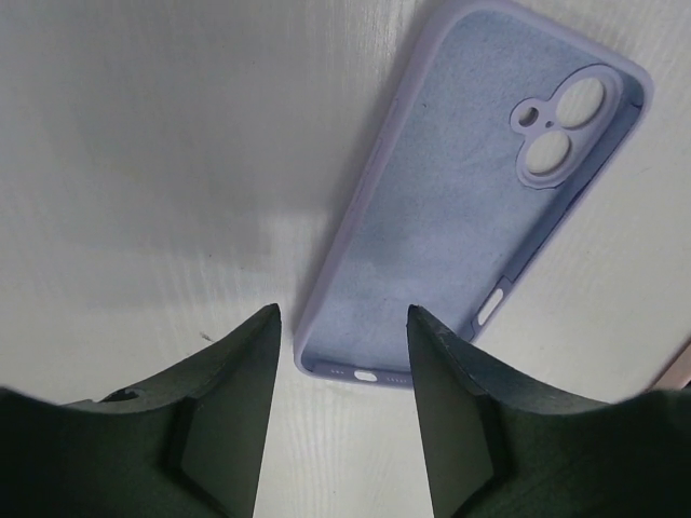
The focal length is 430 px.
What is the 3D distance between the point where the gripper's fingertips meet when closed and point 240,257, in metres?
0.043

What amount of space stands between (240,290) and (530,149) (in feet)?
0.382

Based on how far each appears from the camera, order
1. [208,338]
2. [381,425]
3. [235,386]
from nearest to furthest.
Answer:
[235,386] < [208,338] < [381,425]

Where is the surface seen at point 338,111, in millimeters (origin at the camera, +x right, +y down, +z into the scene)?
(-3, -46, 126)

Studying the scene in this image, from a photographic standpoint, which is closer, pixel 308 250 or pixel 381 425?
pixel 308 250

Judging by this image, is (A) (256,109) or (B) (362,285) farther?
(B) (362,285)

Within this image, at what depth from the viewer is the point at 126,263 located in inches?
5.88

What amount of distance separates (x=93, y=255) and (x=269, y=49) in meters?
0.092

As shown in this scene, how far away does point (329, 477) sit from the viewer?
273mm

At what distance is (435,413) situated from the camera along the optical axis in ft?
0.335

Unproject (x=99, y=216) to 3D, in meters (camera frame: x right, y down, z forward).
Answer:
(-0.081, -0.016, 0.137)

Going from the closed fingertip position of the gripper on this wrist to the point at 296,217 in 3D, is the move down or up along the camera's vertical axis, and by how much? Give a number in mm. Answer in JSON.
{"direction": "up", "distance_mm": 34}

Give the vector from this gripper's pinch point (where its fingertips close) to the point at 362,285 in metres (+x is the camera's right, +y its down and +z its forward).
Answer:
(0.007, -0.009, 0.022)

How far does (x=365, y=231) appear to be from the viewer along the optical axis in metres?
0.155

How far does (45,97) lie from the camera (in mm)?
113

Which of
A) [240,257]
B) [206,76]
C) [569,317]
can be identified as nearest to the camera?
[206,76]

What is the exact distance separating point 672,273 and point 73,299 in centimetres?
25.4

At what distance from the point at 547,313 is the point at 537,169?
81 mm

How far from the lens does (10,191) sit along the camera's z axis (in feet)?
0.419

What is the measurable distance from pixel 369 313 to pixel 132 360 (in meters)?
0.104

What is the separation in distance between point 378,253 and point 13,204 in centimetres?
12.1

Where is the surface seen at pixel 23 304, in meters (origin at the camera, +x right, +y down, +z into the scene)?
(-0.120, 0.014, 0.155)

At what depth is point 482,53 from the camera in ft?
0.396

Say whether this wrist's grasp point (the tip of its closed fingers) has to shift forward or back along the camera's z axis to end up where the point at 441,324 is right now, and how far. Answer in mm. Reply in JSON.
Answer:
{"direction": "back", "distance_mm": 26}

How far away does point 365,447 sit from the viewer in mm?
254

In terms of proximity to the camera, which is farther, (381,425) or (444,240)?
(381,425)

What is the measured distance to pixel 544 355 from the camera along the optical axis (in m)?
0.219
